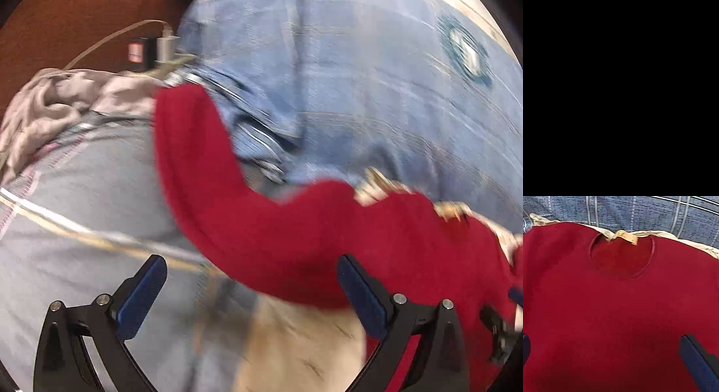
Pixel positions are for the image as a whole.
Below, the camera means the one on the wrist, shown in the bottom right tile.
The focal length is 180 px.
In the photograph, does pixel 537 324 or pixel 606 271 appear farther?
pixel 606 271

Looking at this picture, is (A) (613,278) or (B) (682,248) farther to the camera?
(B) (682,248)

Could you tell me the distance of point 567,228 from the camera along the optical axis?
0.258 meters

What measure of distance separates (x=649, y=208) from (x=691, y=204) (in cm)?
7.2

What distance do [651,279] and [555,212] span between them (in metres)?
0.194

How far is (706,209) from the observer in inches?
9.59

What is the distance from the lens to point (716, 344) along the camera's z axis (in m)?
0.184

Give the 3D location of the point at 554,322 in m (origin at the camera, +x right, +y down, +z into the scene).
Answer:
(-0.072, 0.031, 0.181)

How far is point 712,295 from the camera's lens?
8.83 inches

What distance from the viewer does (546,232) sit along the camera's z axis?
9.58 inches

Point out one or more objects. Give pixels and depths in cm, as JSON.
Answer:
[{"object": "red sweater", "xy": [600, 304], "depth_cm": 19.9}]

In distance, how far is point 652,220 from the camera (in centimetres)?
26.7

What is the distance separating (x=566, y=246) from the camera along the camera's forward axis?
0.242 metres

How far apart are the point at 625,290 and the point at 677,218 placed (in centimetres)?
15.3

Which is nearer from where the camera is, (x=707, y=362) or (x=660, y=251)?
(x=707, y=362)

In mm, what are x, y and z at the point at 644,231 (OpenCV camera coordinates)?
(40, -104, 281)

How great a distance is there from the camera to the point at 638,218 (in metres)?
0.266

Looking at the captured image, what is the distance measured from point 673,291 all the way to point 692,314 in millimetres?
41
